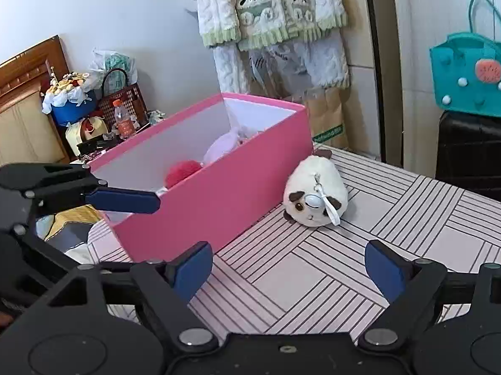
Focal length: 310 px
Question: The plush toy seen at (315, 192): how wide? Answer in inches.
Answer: 2.7 inches.

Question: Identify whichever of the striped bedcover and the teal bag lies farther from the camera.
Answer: The teal bag.

